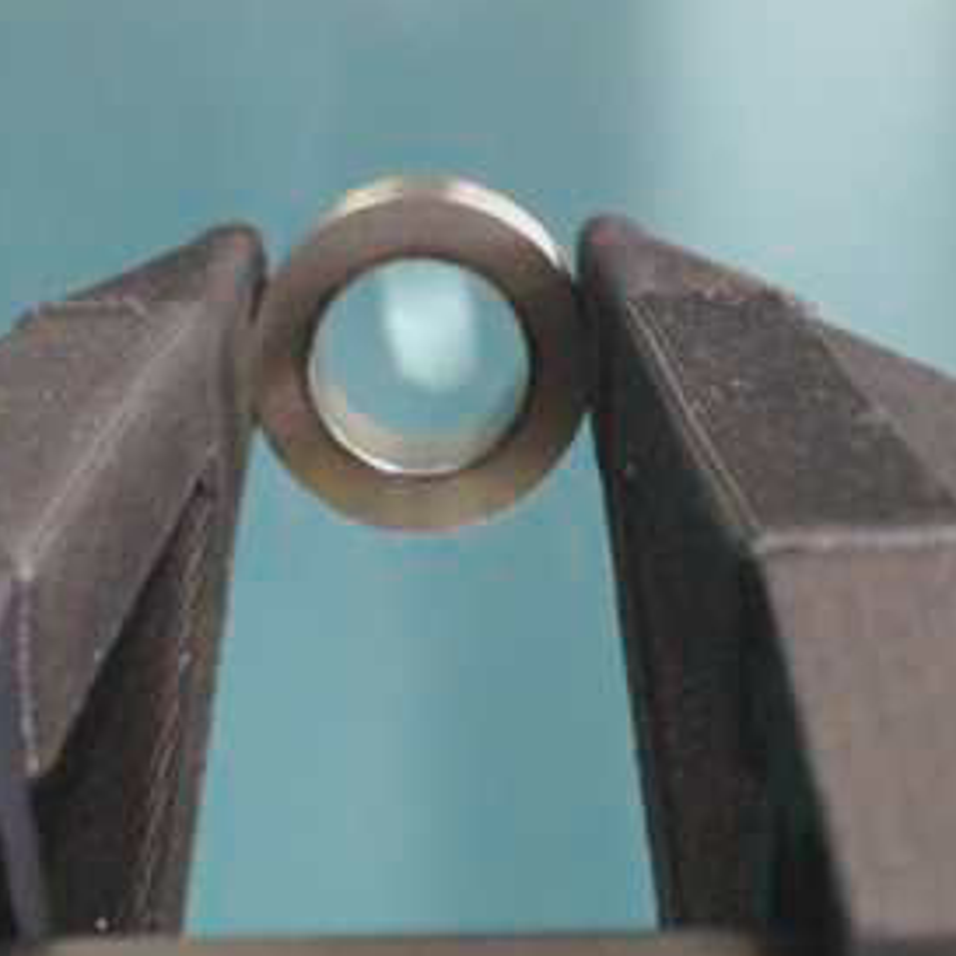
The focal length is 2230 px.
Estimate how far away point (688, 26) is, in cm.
33.4
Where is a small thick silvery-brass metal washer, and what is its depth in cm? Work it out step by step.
Position in the image: (386, 478)
Edge pixels: (420, 180), (420, 527)
Size in pixels = 527 - 180 = 347 px
Real size ~ 2.5 cm
Depth = focal length * real size / size in pixels = 2230 * 2.5 / 347 = 16.1 cm
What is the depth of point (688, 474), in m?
0.119
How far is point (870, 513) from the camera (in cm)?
10.4
